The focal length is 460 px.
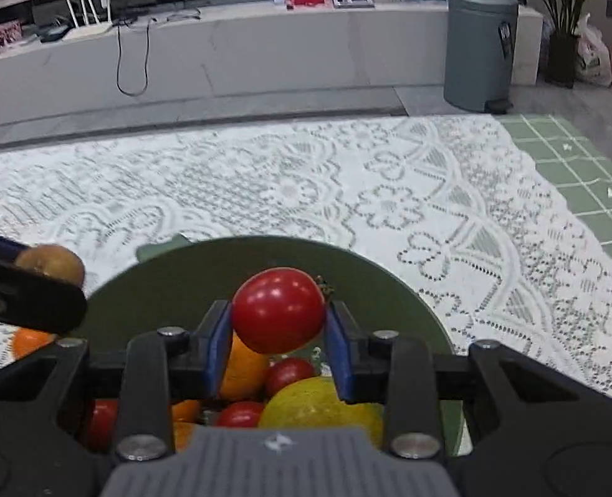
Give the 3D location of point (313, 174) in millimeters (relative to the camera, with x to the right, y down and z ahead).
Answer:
(7, -75, 469)

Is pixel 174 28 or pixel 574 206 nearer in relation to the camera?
pixel 574 206

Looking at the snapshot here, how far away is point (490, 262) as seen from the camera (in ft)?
1.160

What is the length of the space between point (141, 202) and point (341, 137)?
23.4 cm

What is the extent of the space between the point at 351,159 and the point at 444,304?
215mm

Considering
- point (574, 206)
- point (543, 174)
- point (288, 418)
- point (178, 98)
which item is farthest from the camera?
point (178, 98)

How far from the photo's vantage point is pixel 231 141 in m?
0.531

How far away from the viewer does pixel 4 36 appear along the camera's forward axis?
164.5cm

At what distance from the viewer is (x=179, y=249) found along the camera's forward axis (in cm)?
26.0

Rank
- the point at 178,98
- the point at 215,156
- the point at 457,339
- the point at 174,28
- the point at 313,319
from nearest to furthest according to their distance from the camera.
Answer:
1. the point at 313,319
2. the point at 457,339
3. the point at 215,156
4. the point at 174,28
5. the point at 178,98

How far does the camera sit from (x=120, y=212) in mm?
432

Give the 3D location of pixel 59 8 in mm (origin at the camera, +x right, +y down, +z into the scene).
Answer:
(-1054, -1011, 1604)

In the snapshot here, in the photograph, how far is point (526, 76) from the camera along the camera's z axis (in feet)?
5.379

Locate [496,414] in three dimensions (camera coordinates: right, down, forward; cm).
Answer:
(3.0, 2.7, 6.6)

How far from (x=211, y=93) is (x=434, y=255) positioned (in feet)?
4.904

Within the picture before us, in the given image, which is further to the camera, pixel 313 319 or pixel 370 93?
pixel 370 93

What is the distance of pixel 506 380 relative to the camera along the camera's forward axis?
0.075 metres

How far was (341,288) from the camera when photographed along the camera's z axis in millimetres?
260

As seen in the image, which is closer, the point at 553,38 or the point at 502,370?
the point at 502,370

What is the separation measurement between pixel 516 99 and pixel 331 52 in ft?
2.376

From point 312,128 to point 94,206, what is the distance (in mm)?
268

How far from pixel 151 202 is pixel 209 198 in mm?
59

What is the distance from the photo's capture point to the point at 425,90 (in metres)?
1.648
